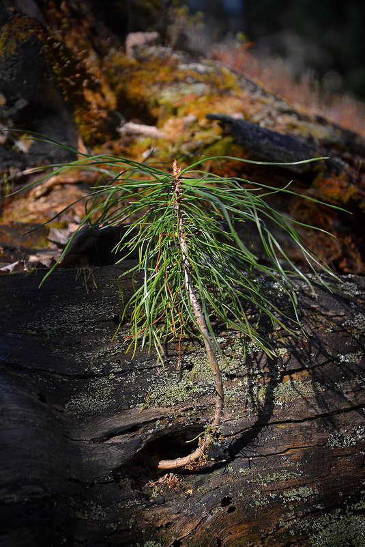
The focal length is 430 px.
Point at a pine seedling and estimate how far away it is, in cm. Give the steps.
Location: (196, 258)
Endpoints: (127, 160), (220, 425)
Size in the image = √((220 - 127)² + (425 - 160)²) = 281 px
Physical size ≈ 18.5 cm
Distance from the camera = focal length × physical size / size in the image = 430 × 18.5 / 281 = 28.3 cm
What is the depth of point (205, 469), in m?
0.283
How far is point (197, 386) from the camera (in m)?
0.305
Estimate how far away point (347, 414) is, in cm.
31.1
